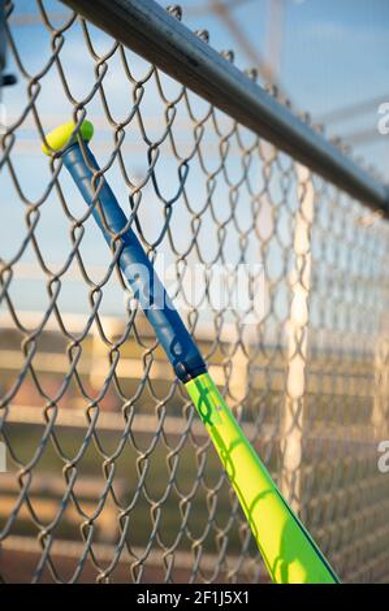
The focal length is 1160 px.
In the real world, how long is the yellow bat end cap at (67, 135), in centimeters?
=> roughly 4.9 cm
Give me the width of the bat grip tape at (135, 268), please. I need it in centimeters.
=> roughly 2.8 cm
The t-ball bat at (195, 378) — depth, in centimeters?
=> roughly 113.3 cm
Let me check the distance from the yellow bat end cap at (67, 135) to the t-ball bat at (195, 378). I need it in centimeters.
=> roughly 26.8 cm
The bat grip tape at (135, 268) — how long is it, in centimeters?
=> roughly 25.1 cm
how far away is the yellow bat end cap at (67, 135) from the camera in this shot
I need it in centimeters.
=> roughly 104.5 cm
